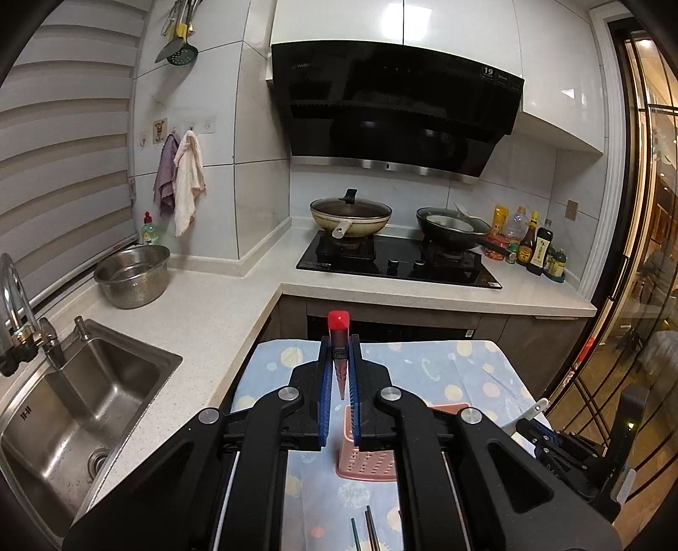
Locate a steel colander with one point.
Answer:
[134, 276]

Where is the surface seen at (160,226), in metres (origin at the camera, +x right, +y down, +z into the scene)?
(-0.631, -0.173, 0.751)

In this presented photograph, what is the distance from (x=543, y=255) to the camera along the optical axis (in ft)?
3.078

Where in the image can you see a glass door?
(644, 254)

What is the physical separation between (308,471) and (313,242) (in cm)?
88.8

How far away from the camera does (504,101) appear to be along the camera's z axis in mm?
631

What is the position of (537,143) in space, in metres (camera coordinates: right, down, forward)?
(1.069, -0.711, 0.974)

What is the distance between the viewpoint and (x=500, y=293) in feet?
2.647

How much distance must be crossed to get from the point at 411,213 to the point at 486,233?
0.446m

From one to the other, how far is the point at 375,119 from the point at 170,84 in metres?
0.780

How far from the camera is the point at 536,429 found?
183mm

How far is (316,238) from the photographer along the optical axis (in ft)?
3.724

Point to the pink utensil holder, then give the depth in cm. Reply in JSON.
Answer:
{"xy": [367, 464], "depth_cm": 30.3}

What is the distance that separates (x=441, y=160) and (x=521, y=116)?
43.1cm

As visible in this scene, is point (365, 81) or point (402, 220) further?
point (402, 220)

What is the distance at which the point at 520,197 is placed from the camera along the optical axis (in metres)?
1.118

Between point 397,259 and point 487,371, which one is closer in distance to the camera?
point 487,371

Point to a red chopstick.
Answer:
(339, 335)

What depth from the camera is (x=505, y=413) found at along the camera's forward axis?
436 mm

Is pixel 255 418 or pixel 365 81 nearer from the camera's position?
pixel 255 418

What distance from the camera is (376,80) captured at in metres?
0.688

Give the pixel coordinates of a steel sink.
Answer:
(81, 407)
